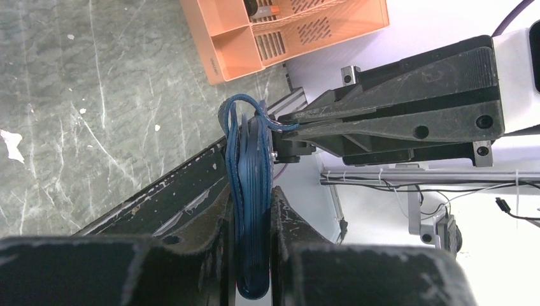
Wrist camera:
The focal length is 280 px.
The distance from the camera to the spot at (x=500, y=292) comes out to 101 cm.
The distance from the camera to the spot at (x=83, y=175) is 35 cm.
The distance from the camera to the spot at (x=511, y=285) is 98 cm.
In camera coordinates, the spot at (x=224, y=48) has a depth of 55 cm.
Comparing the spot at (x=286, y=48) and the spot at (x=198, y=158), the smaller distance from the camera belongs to the spot at (x=198, y=158).
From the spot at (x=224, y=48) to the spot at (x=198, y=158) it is 23 cm.
